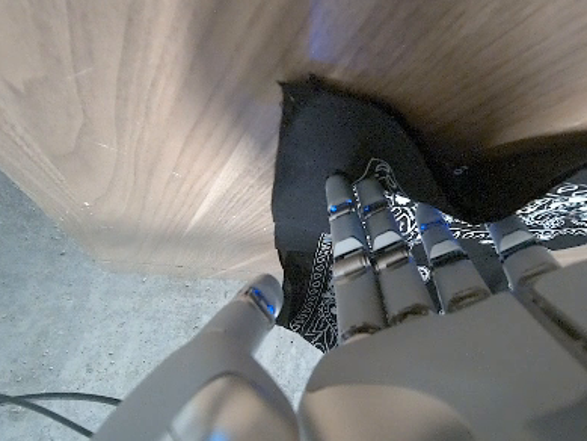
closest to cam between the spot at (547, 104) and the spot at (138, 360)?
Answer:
spot at (547, 104)
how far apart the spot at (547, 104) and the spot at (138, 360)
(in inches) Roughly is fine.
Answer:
37
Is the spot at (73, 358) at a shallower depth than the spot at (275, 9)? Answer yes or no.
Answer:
No
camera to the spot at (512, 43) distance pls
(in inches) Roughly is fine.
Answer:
3
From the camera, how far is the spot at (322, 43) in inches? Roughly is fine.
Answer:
3
